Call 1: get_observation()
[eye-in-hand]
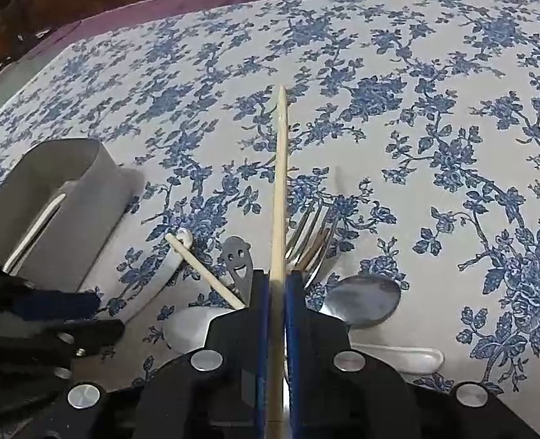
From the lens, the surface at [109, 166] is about 29 centimetres away.
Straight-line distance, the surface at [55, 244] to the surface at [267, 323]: 21 centimetres.
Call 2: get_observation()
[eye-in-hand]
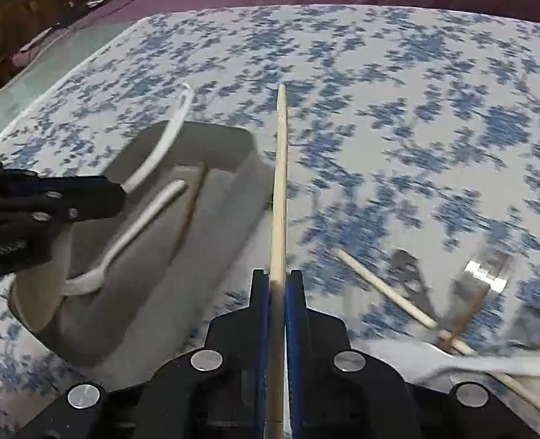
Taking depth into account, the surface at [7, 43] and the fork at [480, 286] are 203 centimetres apart.
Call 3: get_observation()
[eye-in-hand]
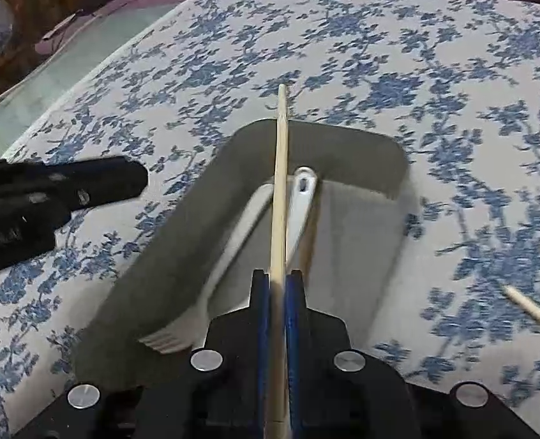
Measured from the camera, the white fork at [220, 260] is 26 centimetres away.
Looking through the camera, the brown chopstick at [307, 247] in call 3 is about 25 centimetres away.
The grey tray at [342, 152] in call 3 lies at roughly 26 centimetres from the camera.
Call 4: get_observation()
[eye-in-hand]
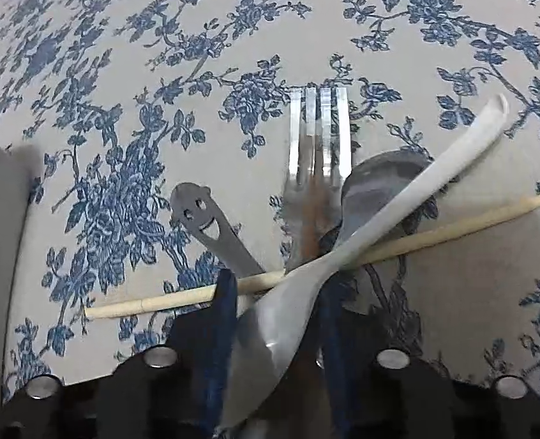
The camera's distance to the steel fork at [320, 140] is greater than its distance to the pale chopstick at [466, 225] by 3 centimetres.
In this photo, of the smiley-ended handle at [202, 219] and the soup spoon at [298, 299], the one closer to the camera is the soup spoon.
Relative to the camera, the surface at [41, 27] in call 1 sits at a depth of 161 centimetres.
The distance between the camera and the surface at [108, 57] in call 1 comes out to 60 centimetres.
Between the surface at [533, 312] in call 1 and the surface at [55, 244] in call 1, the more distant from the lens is the surface at [55, 244] in call 1.
